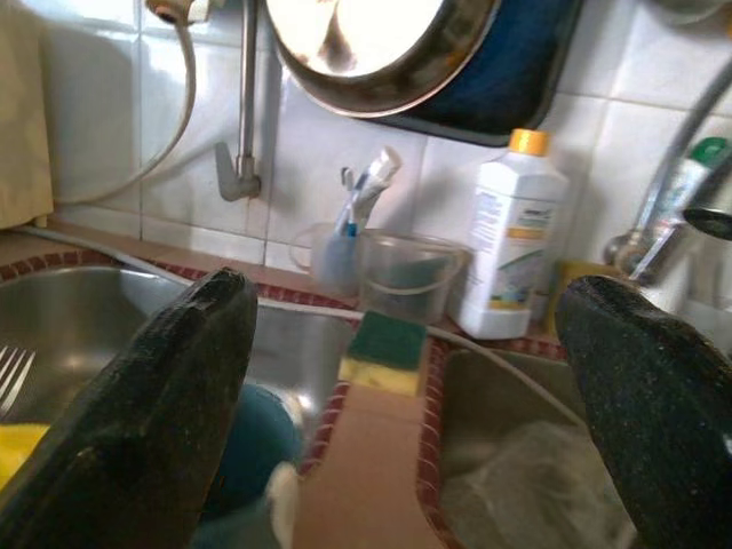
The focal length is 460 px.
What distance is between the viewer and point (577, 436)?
500 mm

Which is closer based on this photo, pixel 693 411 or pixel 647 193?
pixel 693 411

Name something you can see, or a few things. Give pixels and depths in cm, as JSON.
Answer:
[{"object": "green-and-yellow sponge", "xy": [387, 349], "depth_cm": 41.8}]

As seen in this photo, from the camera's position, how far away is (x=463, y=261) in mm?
514

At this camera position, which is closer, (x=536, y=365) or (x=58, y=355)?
(x=536, y=365)

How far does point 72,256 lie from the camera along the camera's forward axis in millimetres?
584

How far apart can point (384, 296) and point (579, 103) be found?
0.312 meters

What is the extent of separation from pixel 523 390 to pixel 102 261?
1.778 ft

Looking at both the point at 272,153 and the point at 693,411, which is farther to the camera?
the point at 272,153

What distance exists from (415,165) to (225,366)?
519 mm

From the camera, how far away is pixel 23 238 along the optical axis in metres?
0.602

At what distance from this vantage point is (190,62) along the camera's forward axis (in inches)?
18.92

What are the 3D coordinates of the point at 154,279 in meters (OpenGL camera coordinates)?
(-0.268, -0.015, -0.581)

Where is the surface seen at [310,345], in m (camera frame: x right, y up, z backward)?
(-0.068, -0.094, -0.552)

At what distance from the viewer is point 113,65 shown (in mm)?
606

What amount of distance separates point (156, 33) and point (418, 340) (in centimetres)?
50.8

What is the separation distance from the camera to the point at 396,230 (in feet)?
1.966

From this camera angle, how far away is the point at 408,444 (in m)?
0.335
